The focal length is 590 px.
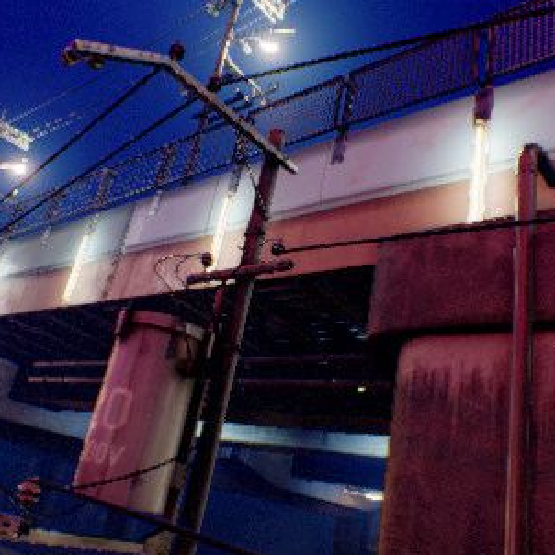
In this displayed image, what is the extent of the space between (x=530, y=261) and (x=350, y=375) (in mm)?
6762

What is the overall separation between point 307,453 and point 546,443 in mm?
15689

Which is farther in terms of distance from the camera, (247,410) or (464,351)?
(247,410)

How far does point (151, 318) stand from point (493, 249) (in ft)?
12.4

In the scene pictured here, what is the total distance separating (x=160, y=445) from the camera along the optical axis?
16.3 feet

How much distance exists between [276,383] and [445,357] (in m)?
7.01

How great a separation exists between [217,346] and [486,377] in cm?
277

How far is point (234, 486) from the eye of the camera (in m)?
31.4

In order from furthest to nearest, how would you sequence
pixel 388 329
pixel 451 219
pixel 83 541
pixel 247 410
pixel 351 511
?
pixel 351 511 → pixel 247 410 → pixel 451 219 → pixel 388 329 → pixel 83 541

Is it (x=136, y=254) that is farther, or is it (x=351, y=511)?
(x=351, y=511)

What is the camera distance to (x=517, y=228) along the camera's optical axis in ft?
20.3

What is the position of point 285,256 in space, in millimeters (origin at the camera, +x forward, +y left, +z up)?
(9839, -139, 364)

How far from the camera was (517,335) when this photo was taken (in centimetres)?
572

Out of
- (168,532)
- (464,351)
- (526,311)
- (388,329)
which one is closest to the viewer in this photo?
(168,532)

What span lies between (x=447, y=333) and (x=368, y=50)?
10.7ft

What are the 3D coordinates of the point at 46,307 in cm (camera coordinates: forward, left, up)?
(1474, 579, -75)

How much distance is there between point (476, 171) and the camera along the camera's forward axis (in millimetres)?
7873

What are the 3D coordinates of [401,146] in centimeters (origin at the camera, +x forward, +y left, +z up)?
(909, -193, 205)

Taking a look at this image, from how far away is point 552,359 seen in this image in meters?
5.70

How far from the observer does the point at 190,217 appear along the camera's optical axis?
12.1 m

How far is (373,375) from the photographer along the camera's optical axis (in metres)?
11.9

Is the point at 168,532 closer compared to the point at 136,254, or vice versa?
the point at 168,532

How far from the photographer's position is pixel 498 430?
18.9 feet
